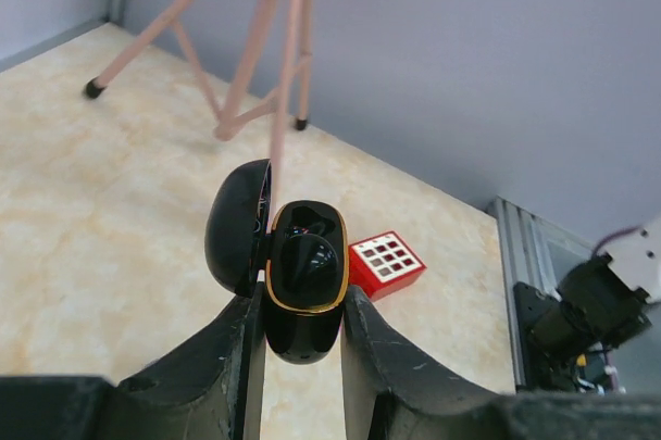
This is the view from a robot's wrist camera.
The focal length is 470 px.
**At what distance from the camera does the lid located at column 240, row 210 appear?**
Estimated at 4.8 in.

**Looking at this photo, what's the depth of the glossy black oval charging case located at column 301, row 252?**
4.8 in.

**gripper aperture needed for the lid located at column 240, row 210?**
Around 0.6 in across.

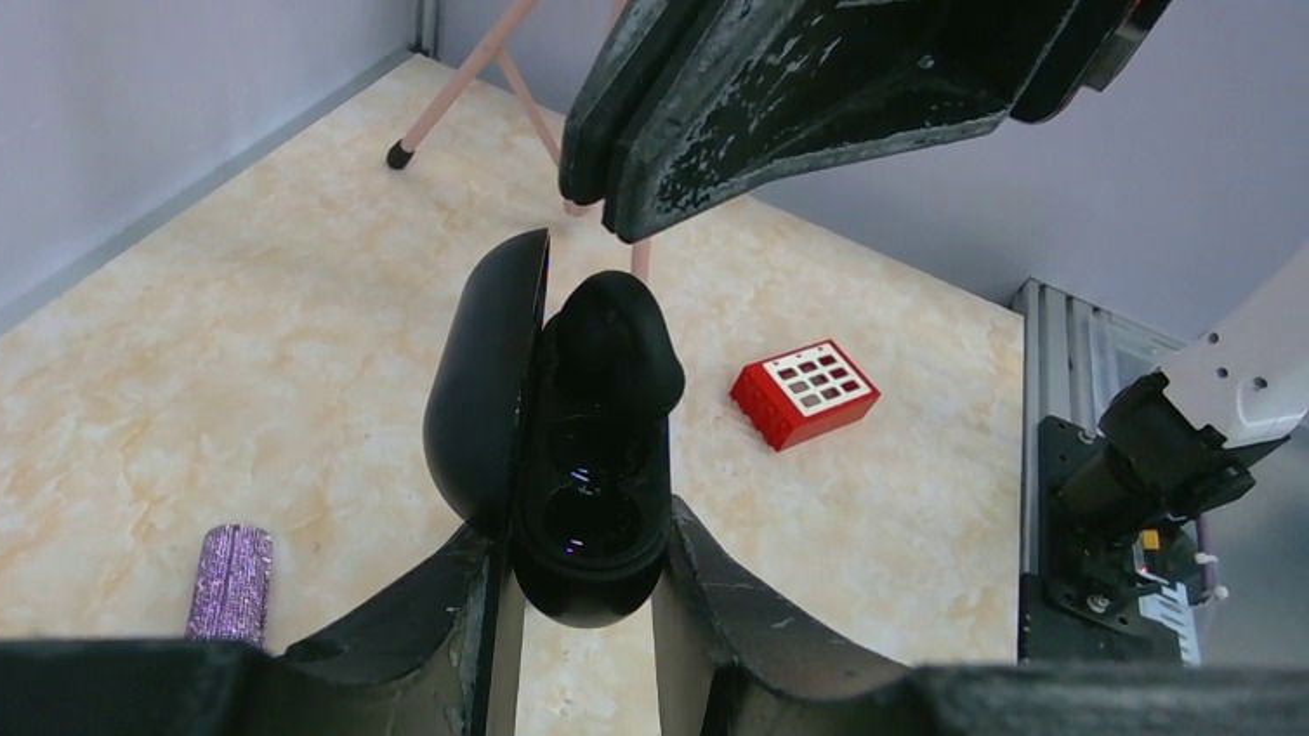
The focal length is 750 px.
**At what distance from the camera does the red block appear?**
Estimated at 22.7 in.

**Looking at this photo, what's the depth of the purple glitter microphone?**
14.9 in.

**gripper aperture needed for the red block?**
Around 2.7 in across.

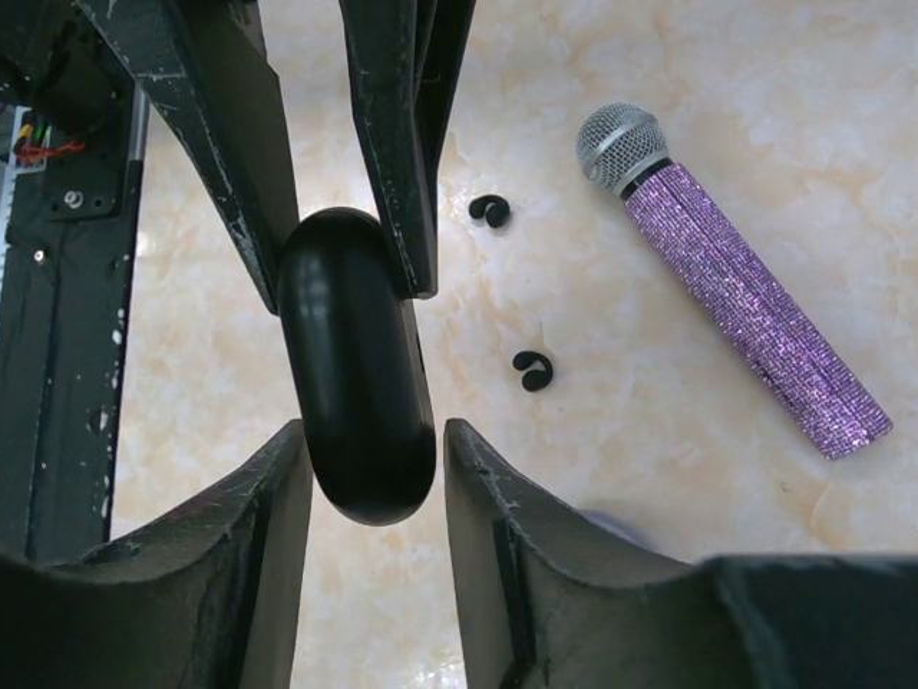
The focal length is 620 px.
**At what distance from the camera does the purple glitter microphone appear?**
Estimated at 13.1 in.

**Looking at this photo, what's the depth of the black earbud located at column 531, row 362?**
15.4 in.

